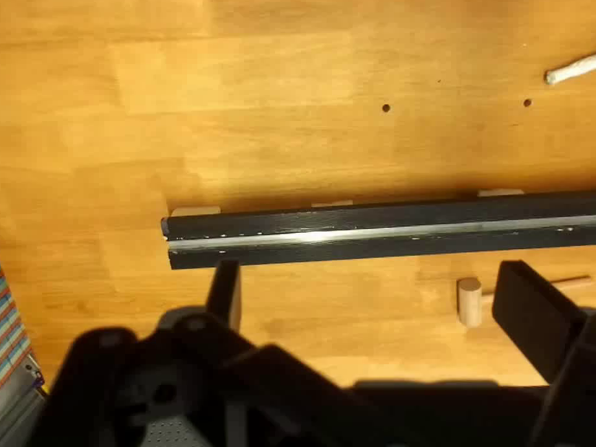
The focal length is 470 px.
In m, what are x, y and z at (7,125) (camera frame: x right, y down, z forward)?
(-0.345, -0.117, 0.553)

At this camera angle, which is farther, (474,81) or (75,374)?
(474,81)

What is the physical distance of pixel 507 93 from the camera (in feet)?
1.801

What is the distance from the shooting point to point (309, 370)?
9.2cm

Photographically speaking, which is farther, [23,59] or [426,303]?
[426,303]

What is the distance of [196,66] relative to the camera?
0.527 metres

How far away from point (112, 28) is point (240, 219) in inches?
9.83

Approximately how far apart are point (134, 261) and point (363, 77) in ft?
1.249

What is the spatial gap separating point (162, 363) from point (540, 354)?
0.104m

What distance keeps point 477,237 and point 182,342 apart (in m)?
0.509

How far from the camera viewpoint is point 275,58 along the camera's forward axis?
52.6 centimetres

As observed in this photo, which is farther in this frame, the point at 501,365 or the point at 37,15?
the point at 501,365

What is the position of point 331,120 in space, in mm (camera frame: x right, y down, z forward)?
(38, -121, 559)

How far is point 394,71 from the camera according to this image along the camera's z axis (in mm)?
535

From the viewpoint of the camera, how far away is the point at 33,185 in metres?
0.589

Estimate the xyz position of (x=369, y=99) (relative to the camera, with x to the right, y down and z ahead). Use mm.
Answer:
(82, -143, 549)

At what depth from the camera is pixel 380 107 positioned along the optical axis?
0.553 metres

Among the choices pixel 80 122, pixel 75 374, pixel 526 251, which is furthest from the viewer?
pixel 526 251

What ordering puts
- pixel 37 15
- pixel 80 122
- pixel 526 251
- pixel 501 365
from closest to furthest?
pixel 37 15, pixel 80 122, pixel 526 251, pixel 501 365

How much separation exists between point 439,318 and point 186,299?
36.6 centimetres

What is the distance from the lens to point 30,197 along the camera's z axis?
1.955ft

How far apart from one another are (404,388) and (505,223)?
508 mm

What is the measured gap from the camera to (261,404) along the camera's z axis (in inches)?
3.36
